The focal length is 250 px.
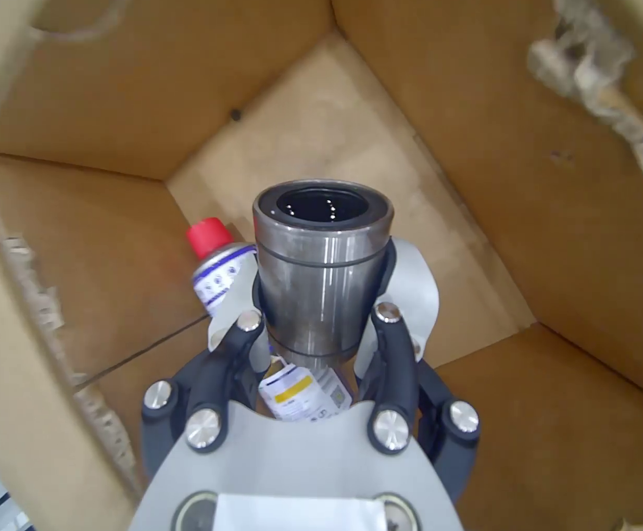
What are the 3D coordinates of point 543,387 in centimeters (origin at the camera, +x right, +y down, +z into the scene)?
(13.4, 7.4, 14.7)

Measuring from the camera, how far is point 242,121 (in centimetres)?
22.1

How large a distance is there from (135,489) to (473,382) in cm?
21.4

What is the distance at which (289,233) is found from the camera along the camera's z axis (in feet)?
0.261

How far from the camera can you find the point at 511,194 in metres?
0.129

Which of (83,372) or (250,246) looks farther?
(250,246)

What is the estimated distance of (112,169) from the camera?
7.43 inches

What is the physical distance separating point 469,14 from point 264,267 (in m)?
0.116

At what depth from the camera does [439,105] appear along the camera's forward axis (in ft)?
0.453

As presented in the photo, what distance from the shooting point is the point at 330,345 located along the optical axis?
104mm

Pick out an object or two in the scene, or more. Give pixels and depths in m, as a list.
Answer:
- metal cylinder (323, 272): 0.085 m

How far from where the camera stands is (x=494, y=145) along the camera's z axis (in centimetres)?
11.7

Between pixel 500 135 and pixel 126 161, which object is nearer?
pixel 500 135

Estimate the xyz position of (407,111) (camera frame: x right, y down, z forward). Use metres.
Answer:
(0.064, -0.116, 0.183)

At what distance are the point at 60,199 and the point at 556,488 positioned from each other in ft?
1.011

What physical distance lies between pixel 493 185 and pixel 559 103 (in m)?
0.073

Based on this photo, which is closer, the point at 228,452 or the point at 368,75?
the point at 228,452

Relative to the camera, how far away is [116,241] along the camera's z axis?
16.7cm
